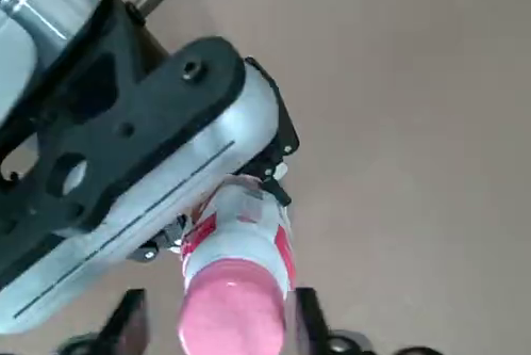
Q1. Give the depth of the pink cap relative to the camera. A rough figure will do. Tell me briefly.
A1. It's roughly 14 centimetres from the lens.

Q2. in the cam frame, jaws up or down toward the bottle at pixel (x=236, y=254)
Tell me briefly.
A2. Head up to aim at the bottle at pixel (x=236, y=254).

